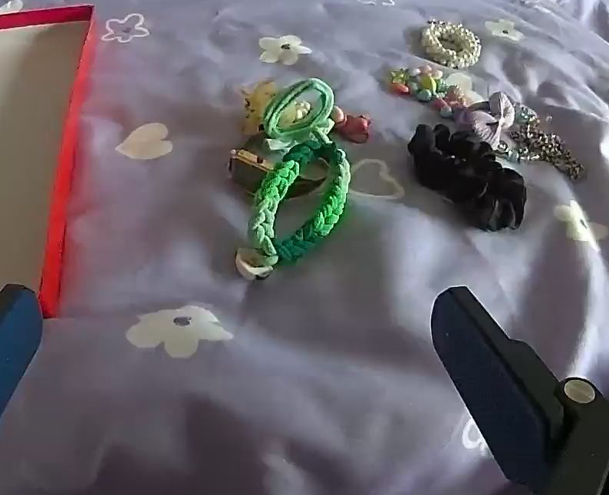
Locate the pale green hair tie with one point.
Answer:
(297,109)

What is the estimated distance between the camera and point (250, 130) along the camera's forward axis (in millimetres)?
292

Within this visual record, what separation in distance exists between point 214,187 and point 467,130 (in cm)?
16.5

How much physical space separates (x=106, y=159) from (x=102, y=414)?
0.17 m

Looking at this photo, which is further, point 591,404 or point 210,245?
point 210,245

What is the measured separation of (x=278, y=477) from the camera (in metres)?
0.15

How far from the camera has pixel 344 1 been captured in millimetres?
404

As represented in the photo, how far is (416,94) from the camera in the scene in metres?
0.34

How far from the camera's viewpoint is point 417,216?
0.25 meters

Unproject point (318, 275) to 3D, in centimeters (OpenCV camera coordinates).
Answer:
(0.7, 1.4, 22.7)

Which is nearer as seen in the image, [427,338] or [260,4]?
[427,338]

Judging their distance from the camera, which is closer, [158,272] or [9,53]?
[158,272]

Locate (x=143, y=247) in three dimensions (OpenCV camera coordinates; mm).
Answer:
(-80, 1, 228)

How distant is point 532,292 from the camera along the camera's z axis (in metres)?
0.23

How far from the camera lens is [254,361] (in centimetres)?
17.4

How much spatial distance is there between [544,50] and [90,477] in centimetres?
49.0

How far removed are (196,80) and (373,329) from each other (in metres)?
0.22

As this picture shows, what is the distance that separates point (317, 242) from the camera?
23.7cm

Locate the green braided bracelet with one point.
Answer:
(297, 205)
